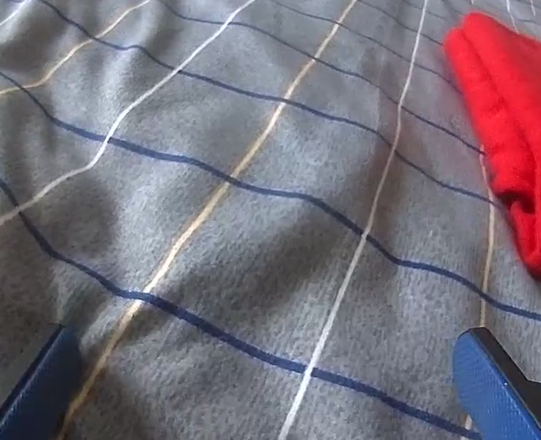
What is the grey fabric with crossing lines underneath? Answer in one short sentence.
The grey fabric is underneath the red item at the right.

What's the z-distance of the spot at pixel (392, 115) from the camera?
208 millimeters

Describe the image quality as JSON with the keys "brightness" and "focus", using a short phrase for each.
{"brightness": "moderate, with soft shadows", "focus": "slightly soft"}

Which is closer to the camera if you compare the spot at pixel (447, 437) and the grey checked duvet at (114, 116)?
the spot at pixel (447, 437)

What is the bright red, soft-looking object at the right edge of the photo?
A folded or bunched red cloth

